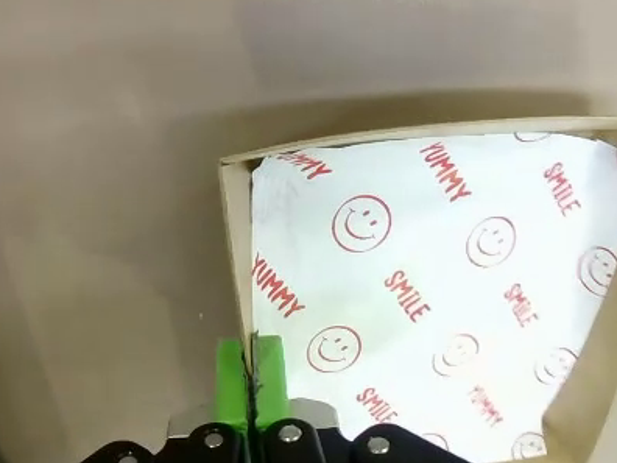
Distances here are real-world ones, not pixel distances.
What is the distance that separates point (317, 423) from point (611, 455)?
21.0cm

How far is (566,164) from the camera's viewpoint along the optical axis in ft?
0.527

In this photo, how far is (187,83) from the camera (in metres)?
0.145

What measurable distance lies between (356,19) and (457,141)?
44 millimetres

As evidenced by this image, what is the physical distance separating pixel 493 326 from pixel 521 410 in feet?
0.161

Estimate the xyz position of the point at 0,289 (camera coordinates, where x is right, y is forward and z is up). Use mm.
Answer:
(-97, 161, -20)

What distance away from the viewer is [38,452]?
0.191 metres

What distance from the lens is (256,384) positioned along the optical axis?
127 millimetres

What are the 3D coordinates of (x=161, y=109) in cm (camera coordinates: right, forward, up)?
(-4.0, 14.6, 3.3)

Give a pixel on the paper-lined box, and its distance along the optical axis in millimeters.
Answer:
[446, 275], 168 millimeters

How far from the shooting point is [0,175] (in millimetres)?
147

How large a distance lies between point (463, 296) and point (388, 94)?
0.221ft

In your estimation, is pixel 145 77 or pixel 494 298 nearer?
pixel 145 77

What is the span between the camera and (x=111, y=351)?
175 millimetres

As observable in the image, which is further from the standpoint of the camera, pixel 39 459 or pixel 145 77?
pixel 39 459

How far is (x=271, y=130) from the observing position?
15.3 centimetres

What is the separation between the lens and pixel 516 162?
0.158 metres

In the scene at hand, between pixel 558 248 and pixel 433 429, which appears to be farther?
pixel 433 429
